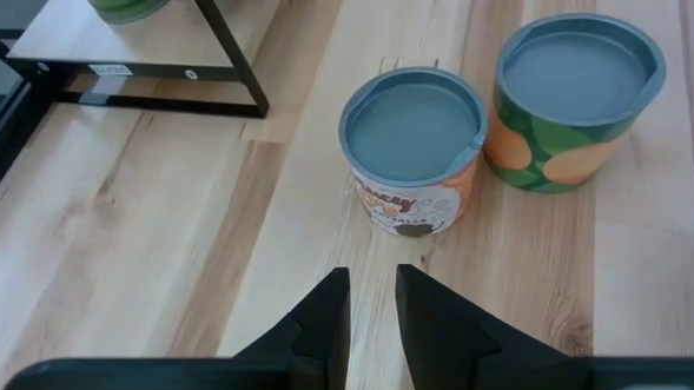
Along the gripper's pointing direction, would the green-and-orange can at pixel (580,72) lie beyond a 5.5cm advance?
yes
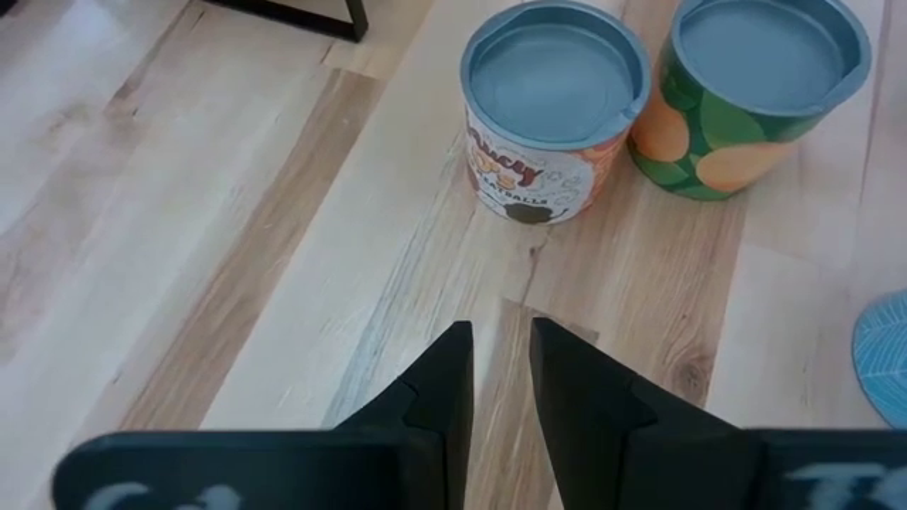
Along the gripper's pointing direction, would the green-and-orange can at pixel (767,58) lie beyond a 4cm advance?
yes
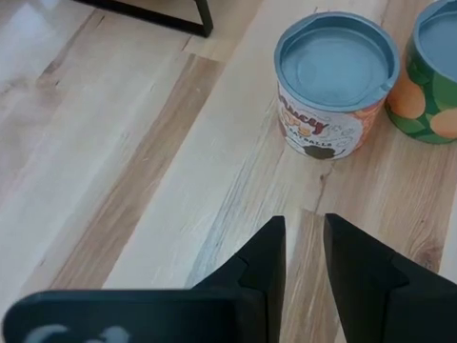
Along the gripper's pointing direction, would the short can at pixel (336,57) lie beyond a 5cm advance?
yes
